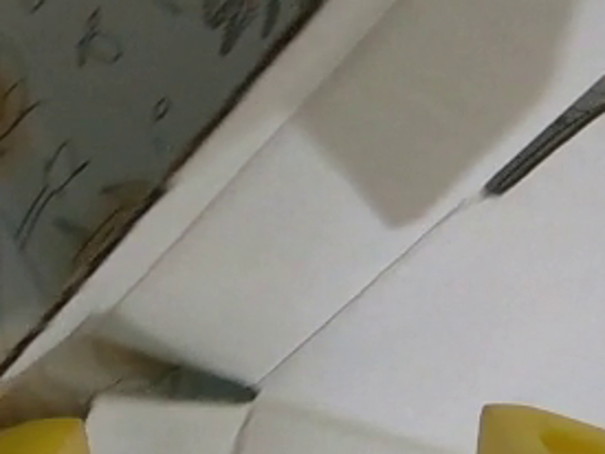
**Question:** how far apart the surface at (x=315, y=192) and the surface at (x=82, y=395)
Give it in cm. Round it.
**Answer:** 5 cm

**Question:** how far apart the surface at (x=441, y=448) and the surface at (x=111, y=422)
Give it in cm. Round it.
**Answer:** 6 cm

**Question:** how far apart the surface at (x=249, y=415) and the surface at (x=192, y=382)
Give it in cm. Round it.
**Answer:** 1 cm

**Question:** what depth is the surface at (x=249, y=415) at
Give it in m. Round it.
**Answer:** 0.13 m

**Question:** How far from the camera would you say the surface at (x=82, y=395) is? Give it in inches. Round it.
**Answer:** 5 in

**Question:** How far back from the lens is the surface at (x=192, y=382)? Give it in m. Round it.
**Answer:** 0.12 m

